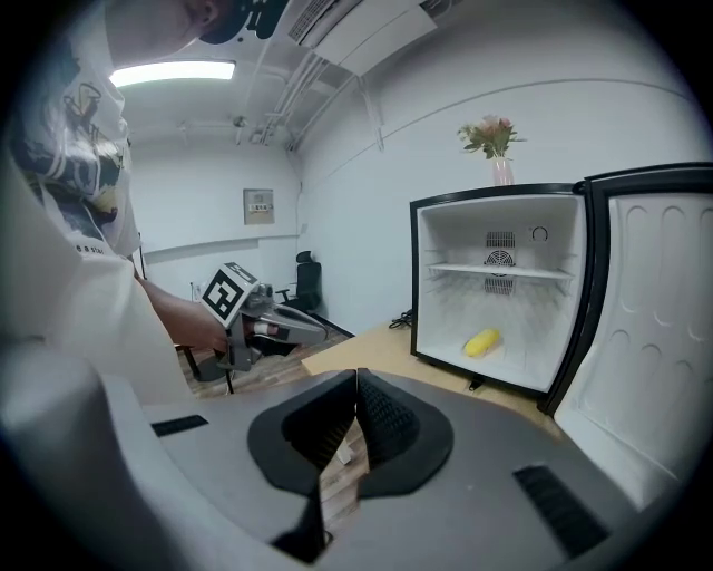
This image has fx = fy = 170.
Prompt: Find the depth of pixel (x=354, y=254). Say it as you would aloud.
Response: one hundred eighty-two centimetres

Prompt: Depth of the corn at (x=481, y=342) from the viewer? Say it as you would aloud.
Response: forty centimetres

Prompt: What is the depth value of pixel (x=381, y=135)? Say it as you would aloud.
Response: one hundred twenty-two centimetres

